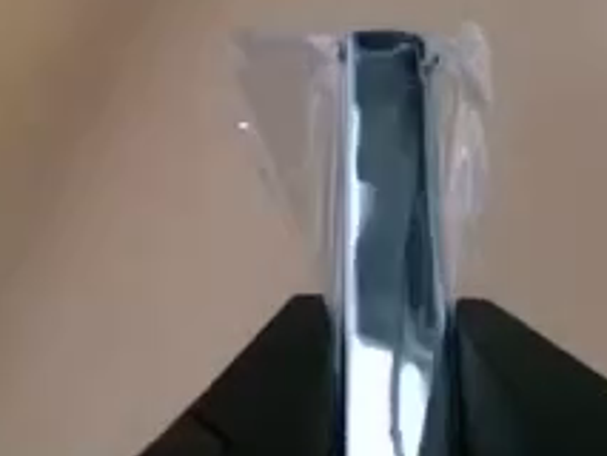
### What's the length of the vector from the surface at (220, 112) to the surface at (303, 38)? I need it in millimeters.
27

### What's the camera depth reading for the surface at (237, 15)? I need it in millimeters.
218

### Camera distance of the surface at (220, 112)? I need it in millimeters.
206

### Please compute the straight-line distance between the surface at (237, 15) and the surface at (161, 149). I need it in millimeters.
40

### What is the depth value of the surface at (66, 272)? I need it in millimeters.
189

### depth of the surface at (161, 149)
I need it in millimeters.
202

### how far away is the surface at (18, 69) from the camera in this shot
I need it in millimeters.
212

